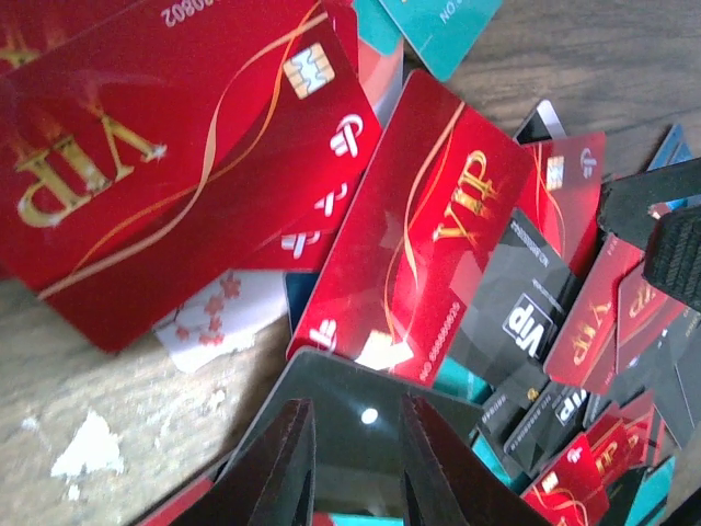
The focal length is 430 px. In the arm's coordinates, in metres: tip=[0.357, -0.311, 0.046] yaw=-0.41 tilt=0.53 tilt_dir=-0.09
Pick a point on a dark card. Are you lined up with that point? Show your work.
Dark card: pixel (330, 384)
Going straight down, the gripper lands at: (310, 371)
Gap right in the image ≈ 0.006 m
Gap up in the image ≈ -0.006 m
Image right, in the arm's axes = (cos(yaw), sin(yaw)) = (cos(-0.41), sin(-0.41)) = (0.917, -0.399)
Image up, in the arm's axes = (-sin(yaw), cos(yaw)) = (0.399, 0.917)
Move = gap right × image right + gap up × image up = 0.006 × (0.917, -0.399) + (-0.006) × (0.399, 0.917) = (0.003, -0.008) m
Target = tip + move = (0.357, -0.311) + (0.003, -0.008) = (0.360, -0.319) m
Length of the move = √(0.003² + (-0.008)²) = 0.009 m
Lined up (within 0.02 m)? 0.009 < 0.02, so yes
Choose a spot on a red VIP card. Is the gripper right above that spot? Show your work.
Red VIP card: pixel (422, 230)
Going straight down, the gripper lands at: (310, 371)
Gap right in the image ≈ 0.036 m
Gap up in the image ≈ 0.035 m
Image right, in the arm's axes = (cos(yaw), sin(yaw)) = (cos(-0.41), sin(-0.41)) = (0.917, -0.399)
Image up, in the arm's axes = (-sin(yaw), cos(yaw)) = (0.399, 0.917)
Move = gap right × image right + gap up × image up = 0.036 × (0.917, -0.399) + 0.035 × (0.399, 0.917) = (0.047, 0.018) m
Target = tip + move = (0.357, -0.311) + (0.047, 0.018) = (0.404, -0.293) m
Length of the move = √(0.047² + 0.018²) = 0.050 m
Lined up (within 0.02 m)? 0.050 ≥ 0.02, so no
